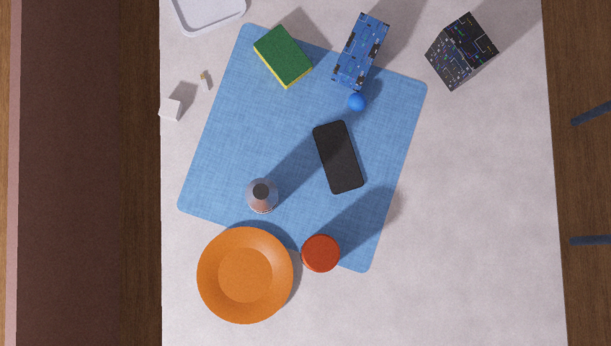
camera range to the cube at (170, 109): 1.4 metres
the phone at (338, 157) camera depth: 1.4 metres
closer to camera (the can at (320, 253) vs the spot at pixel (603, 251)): the can at (320, 253)
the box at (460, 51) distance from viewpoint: 1.3 metres
